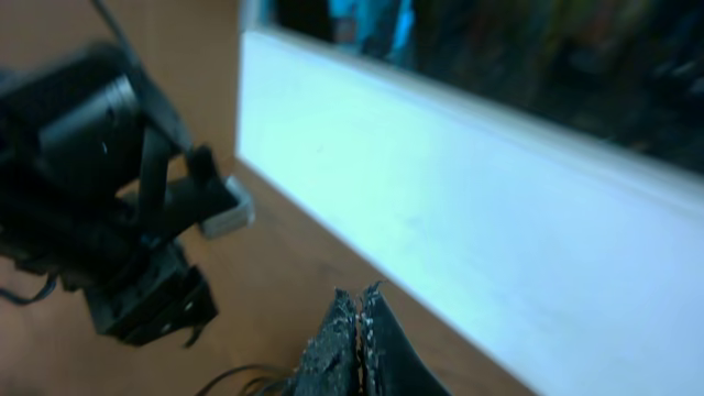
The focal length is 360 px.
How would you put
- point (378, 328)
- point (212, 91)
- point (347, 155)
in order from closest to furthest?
1. point (378, 328)
2. point (347, 155)
3. point (212, 91)

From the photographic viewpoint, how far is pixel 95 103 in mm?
173

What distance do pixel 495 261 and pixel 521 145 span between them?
0.617 ft

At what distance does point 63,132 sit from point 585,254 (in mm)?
558

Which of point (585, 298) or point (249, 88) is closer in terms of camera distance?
point (585, 298)

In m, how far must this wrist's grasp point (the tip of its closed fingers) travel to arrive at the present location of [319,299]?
0.57

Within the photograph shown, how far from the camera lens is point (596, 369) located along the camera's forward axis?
498 mm

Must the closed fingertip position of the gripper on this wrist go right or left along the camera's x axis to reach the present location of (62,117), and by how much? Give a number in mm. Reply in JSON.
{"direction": "left", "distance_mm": 137}

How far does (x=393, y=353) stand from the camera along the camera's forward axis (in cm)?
6.5

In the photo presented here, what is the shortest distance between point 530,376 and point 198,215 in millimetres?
581

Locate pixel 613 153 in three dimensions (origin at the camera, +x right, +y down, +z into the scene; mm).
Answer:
(343, -55, 458)

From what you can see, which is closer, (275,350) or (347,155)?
(275,350)

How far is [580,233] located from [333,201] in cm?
48.4

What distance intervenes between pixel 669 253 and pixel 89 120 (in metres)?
0.57

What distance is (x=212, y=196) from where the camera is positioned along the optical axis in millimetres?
263

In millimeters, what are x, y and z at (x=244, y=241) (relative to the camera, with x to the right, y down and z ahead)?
(-216, 94, 740)

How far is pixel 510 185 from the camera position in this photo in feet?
1.72

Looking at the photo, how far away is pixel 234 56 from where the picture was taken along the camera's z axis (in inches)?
36.24

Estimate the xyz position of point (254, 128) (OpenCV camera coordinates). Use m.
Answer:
(-0.257, -0.186, 0.974)

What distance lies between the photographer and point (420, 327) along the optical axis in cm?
63.0

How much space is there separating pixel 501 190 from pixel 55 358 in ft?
2.18

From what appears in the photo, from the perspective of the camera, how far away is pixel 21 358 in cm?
46.7

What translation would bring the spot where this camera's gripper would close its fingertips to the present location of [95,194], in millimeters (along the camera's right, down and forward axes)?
(-137, -36, 96)

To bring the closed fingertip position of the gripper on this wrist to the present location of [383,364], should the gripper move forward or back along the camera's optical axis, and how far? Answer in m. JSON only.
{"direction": "back", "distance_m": 0.032}

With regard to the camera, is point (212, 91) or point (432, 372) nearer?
point (432, 372)

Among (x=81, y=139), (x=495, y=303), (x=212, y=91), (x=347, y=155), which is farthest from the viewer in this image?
(x=212, y=91)

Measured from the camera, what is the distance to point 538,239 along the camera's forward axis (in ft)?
1.68
